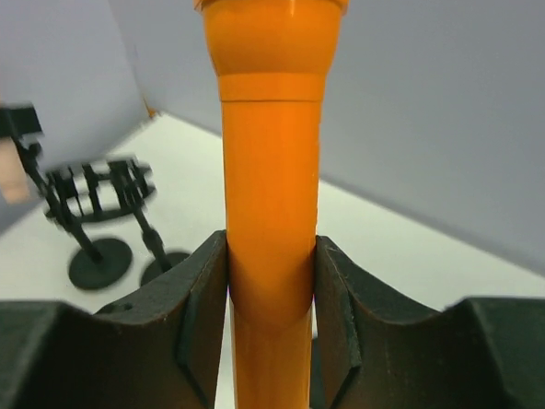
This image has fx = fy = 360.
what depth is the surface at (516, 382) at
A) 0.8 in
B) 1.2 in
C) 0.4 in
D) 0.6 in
B
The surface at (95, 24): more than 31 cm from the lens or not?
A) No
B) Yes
B
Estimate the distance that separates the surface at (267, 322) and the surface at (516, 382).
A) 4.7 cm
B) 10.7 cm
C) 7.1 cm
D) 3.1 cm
B
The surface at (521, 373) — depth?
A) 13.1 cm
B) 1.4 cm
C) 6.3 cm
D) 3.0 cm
D
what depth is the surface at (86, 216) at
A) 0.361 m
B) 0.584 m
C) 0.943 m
A
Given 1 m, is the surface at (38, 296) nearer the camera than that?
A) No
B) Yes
B
